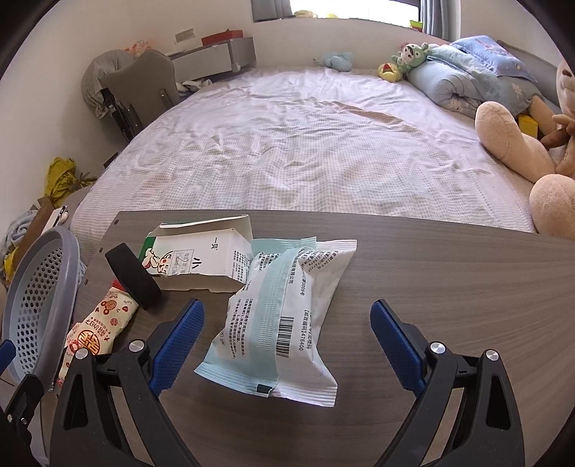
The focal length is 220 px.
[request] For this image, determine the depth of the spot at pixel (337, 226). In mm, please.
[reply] 177 mm
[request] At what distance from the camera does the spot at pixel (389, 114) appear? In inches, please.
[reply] 21.2 in
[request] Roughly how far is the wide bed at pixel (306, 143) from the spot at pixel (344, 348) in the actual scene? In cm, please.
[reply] 42.5 cm
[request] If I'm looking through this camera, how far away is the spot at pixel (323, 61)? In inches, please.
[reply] 40.9 in
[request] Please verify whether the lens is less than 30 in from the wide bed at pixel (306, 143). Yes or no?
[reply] yes
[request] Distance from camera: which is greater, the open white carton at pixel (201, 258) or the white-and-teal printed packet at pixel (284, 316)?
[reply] the open white carton
